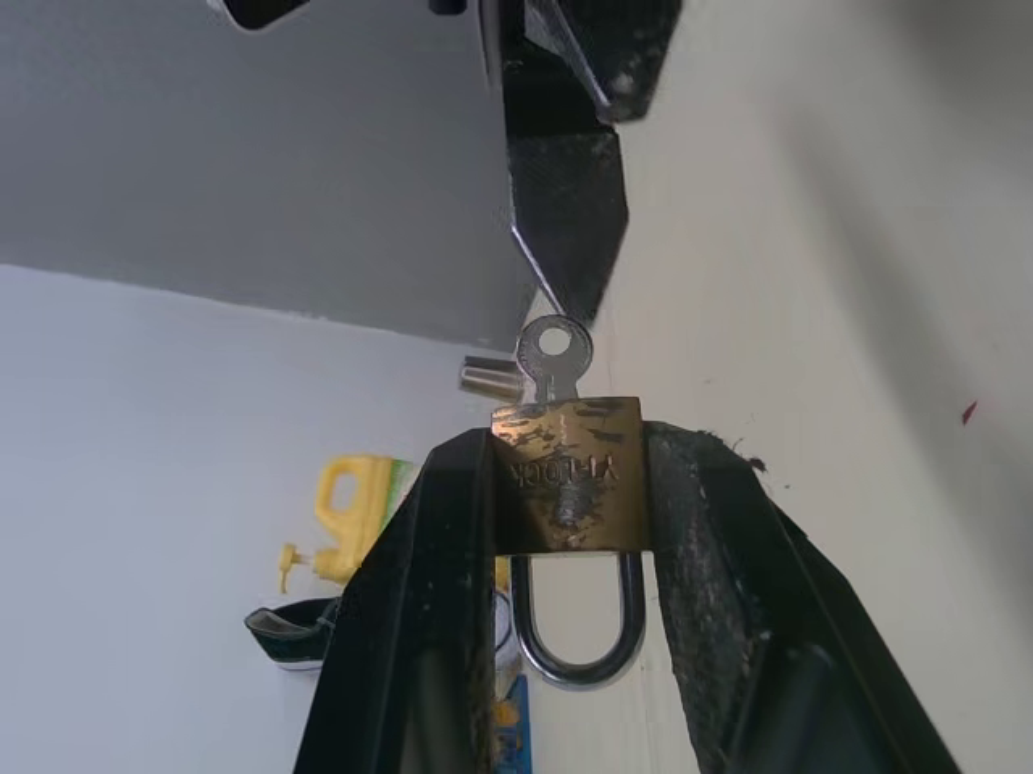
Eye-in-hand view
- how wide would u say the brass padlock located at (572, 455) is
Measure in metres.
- Around 0.021 metres, I'd say.
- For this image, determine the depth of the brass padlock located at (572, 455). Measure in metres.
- Maybe 0.093 metres.
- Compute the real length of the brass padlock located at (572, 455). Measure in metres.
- It comes to about 0.060 metres.
